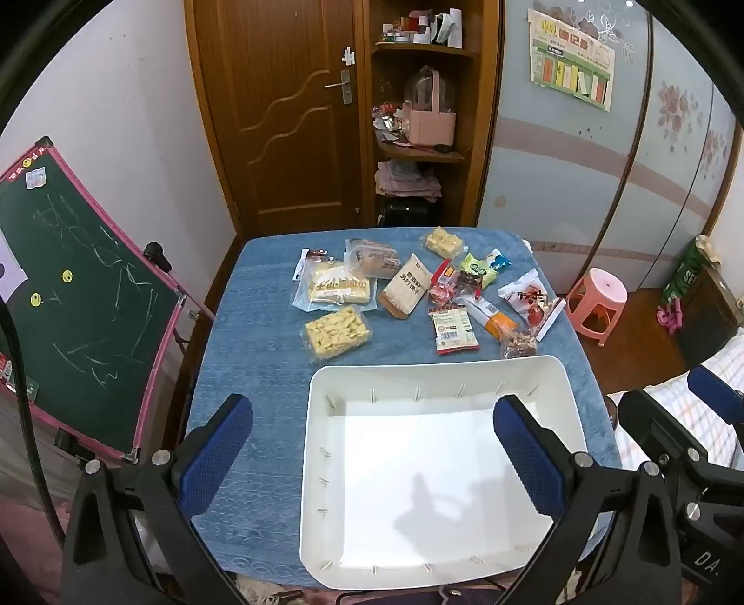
[request] Hey, can you tell me if the puffed bar is narrower than 200 mm?
(A) Yes (B) No
[reply] A
[request] To reach where the snacks sits, must the bin at (321, 466) move closer to the camera or farther from the camera?
(A) farther (B) closer
[reply] A
[request] Which way along the image's horizontal axis does the puffed bar need to go to meet the barcode packet? Pick left or right.
(A) right (B) left
[reply] A
[request] State whether the towel at (251, 373) lies to the right or left of the snacks as seen in the image.
(A) left (B) right
[reply] A
[request] Taking the bin at (321, 466) as the fixed target, in which direction, right or left, must the barcode packet travel within the frame?
(A) right (B) left
[reply] B
